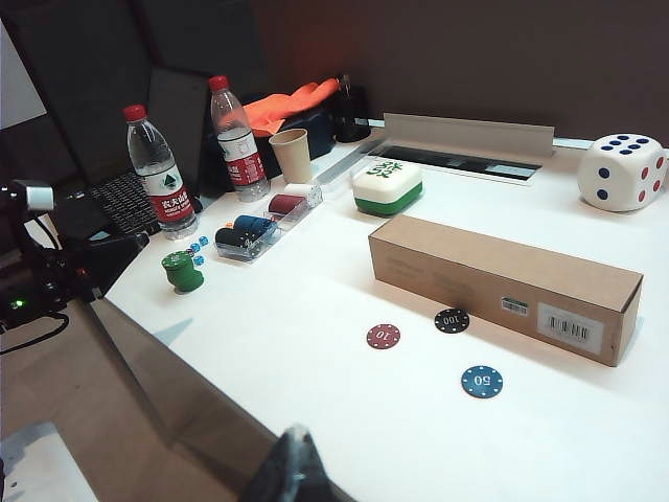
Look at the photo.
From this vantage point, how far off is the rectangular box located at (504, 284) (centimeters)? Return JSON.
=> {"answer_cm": 48.7}
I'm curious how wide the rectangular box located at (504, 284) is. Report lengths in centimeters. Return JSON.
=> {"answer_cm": 9.0}
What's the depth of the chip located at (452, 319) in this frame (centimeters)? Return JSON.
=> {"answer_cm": 53.9}
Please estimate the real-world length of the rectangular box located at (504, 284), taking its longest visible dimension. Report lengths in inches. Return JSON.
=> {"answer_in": 11.6}
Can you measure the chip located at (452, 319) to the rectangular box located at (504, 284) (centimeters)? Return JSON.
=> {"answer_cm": 7.9}
